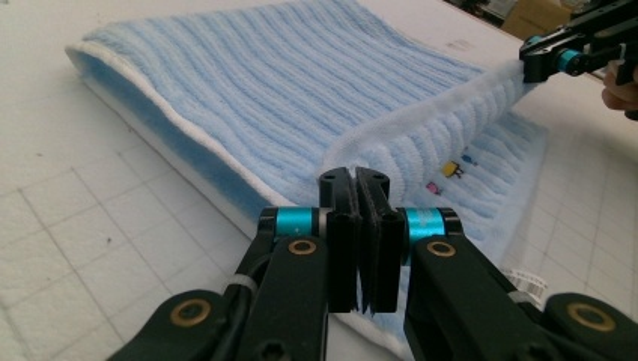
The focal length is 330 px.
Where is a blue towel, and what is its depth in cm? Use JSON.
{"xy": [273, 94], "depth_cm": 21.6}
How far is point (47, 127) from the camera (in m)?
0.16
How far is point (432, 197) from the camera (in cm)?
19.2
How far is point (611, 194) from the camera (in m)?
0.25
